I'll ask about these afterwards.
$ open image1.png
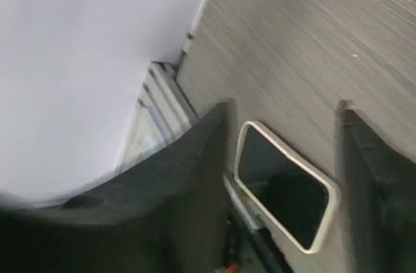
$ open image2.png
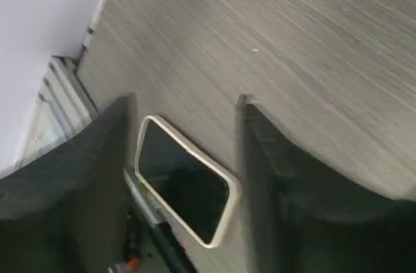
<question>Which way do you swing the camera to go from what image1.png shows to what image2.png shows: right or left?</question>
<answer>right</answer>
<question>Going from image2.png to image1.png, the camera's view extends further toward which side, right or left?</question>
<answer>left</answer>
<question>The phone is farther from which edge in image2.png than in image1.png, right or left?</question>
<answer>right</answer>
